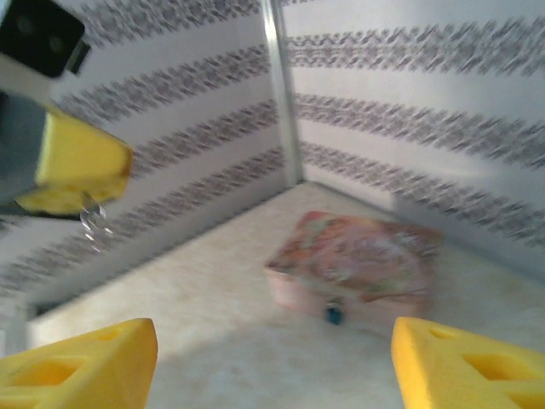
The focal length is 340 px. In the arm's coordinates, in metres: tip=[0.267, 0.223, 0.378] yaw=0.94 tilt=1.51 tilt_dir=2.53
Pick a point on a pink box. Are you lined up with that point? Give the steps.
Pink box: at (354, 272)
Going straight down, the gripper lands: below the picture
Error right in the picture: about 0.081 m
Error up in the picture: about 0.328 m
Picture right, in the arm's axes = (cos(yaw), sin(yaw)) = (cos(0.94), sin(0.94)) = (0.590, 0.808)
Picture up, in the arm's axes = (-sin(yaw), cos(yaw)) = (-0.808, 0.590)
Move = error right * picture right + error up * picture up = 0.081 * (0.590, 0.808) + 0.328 * (-0.808, 0.590) = (-0.217, 0.259) m
Goal = tip + move = (0.267, 0.223) + (-0.217, 0.259) = (0.050, 0.482) m
Length of the move = sqrt((-0.217)^2 + 0.259^2) = 0.338 m
Lined up (within 0.02 m)? 0.338 >= 0.02, so no
